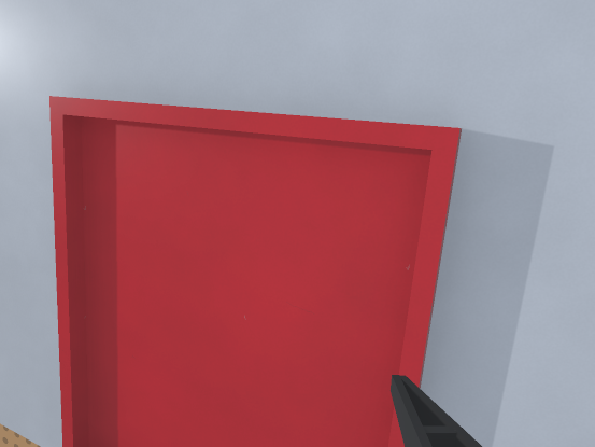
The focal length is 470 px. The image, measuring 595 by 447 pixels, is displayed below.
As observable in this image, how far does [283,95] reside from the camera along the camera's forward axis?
178 millimetres

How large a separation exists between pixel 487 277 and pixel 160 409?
0.162 m

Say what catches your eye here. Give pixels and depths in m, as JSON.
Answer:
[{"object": "tray", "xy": [241, 292], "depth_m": 0.196}]

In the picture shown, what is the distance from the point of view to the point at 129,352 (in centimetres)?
22.5

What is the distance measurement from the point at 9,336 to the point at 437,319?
0.766 ft

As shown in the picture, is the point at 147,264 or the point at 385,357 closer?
the point at 385,357

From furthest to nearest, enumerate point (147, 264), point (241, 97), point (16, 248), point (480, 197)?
point (16, 248) → point (147, 264) → point (241, 97) → point (480, 197)

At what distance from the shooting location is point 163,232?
0.673 ft

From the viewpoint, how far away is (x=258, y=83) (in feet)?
0.592

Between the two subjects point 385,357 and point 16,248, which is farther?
point 16,248

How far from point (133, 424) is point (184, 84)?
167 mm

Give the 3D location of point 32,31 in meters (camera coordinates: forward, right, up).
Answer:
(0.217, -0.122, 0.089)

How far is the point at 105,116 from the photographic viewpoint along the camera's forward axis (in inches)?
7.60

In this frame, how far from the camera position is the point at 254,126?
170 mm

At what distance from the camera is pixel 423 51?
0.516ft

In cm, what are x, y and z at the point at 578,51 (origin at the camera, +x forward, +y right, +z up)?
(14.2, 8.4, 5.1)

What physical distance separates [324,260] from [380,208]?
30 millimetres

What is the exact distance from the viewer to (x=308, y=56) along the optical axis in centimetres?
17.2
